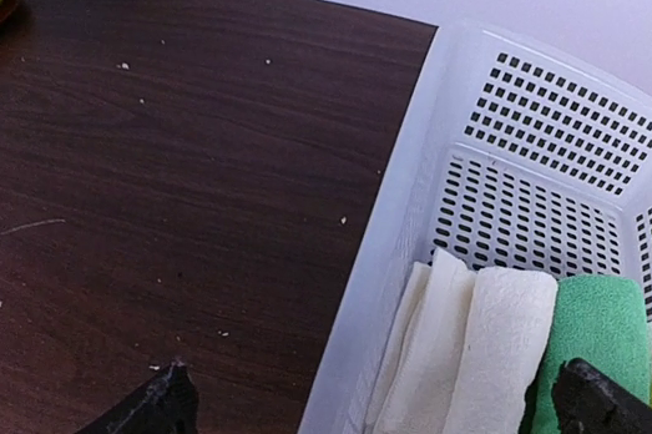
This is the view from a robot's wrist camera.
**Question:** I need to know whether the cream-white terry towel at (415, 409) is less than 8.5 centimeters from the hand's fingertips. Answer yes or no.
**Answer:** No

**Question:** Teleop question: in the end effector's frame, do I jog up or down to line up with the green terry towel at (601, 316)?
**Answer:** down

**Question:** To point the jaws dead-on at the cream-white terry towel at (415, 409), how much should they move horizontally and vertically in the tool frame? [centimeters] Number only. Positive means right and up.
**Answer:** (+2.2, -10.5)

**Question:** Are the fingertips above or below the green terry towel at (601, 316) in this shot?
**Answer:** Below

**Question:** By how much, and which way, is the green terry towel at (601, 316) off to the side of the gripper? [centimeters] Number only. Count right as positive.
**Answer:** +13.0

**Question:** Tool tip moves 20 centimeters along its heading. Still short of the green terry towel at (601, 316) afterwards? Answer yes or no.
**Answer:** No

